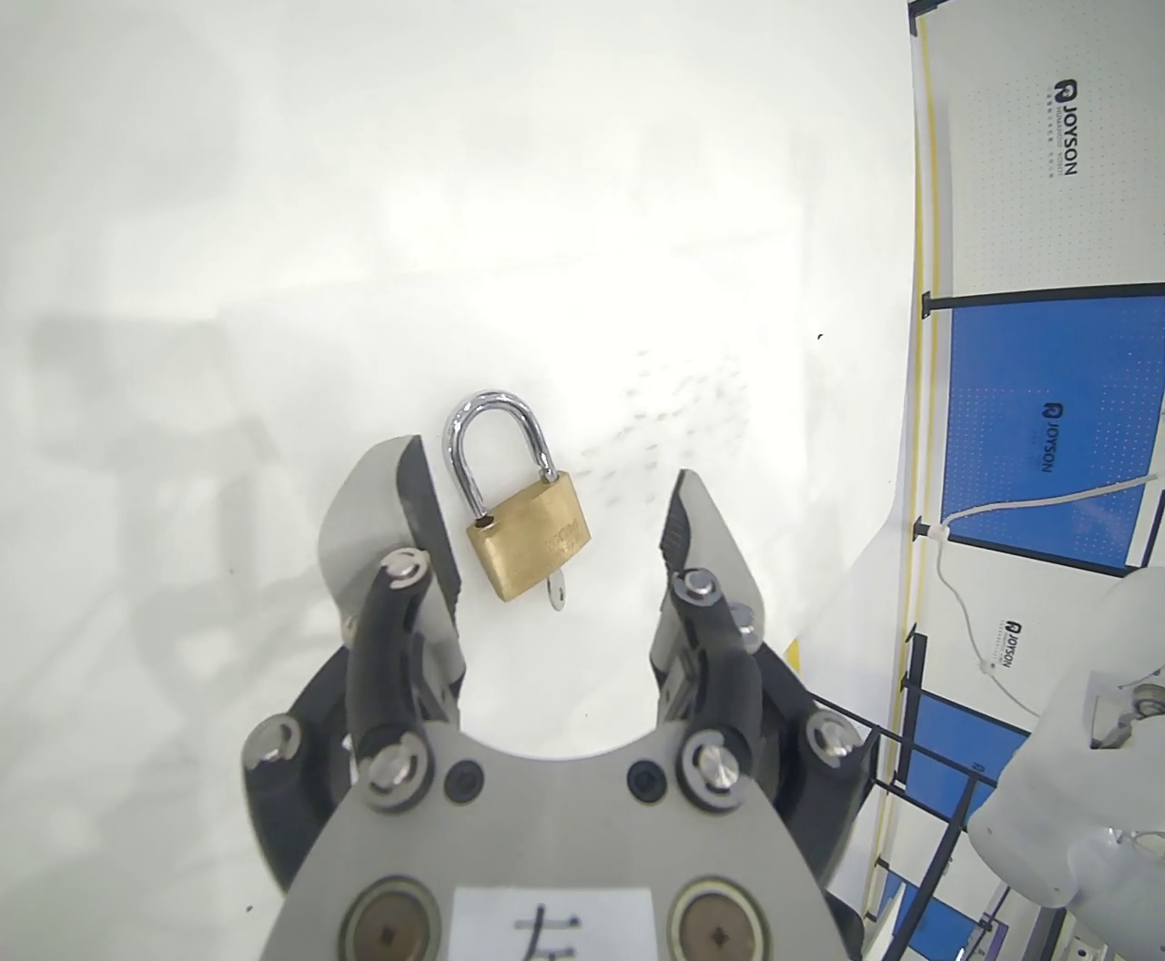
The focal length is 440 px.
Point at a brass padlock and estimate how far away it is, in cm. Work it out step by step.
Pixel: (523, 541)
Opposite edges: (474, 516), (572, 483)
Apparent size = sqrt((572 - 474)^2 + (516 - 483)^2) = 103 px
Physical size: about 4.1 cm
Depth = focal length * physical size / apparent size = 440 * 4.1 / 103 = 17.5 cm
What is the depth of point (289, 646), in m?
0.136
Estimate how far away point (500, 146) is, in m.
0.147
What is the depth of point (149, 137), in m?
0.094
